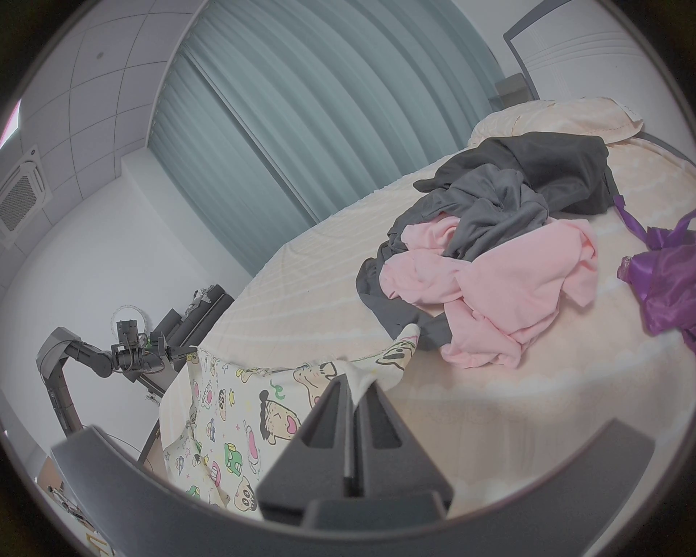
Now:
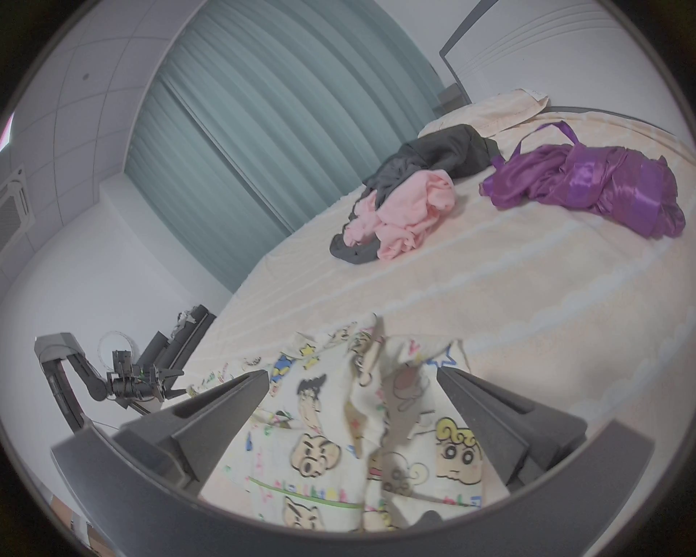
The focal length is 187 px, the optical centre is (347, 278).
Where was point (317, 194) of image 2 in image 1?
[348, 183]
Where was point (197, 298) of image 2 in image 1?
[215, 277]
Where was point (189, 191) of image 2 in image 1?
[211, 168]
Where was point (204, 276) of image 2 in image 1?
[224, 256]
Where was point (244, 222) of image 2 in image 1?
[267, 205]
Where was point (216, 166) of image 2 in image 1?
[239, 144]
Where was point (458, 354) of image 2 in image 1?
out of view
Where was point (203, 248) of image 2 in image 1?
[224, 229]
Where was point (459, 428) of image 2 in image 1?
out of view
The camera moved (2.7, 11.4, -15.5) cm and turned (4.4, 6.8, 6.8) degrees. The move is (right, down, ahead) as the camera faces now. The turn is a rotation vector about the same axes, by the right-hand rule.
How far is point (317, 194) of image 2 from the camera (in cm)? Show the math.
In image 1: (348, 183)
Lens distortion: small
Corrected for the turn = (348, 183) rotated by (-4.4, -6.8, -6.8) degrees = (316, 201)
Shift in y = 201 - 194 = 7 px, too small to triangulate
Estimated depth: about 152.7 cm
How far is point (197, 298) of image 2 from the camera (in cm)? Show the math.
In image 1: (215, 277)
Lens distortion: too large to triangulate
Estimated depth: about 212.0 cm
